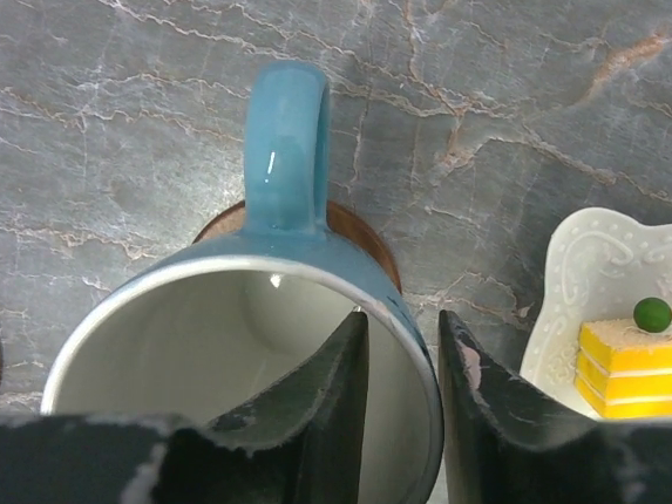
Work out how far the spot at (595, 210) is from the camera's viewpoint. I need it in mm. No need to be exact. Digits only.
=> 176
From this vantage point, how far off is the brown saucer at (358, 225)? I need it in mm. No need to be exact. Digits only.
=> 206
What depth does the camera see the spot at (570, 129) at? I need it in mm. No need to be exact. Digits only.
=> 195
